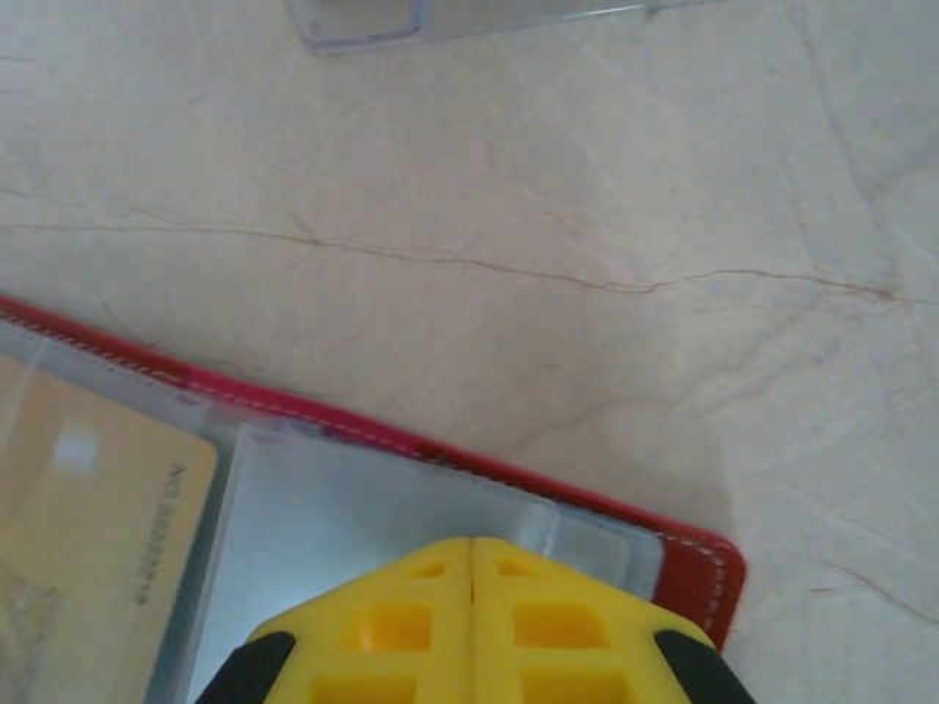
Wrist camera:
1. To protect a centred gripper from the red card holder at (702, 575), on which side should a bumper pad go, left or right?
right
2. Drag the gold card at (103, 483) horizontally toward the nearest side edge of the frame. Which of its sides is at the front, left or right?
left
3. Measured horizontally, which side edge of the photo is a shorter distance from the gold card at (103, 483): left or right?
left
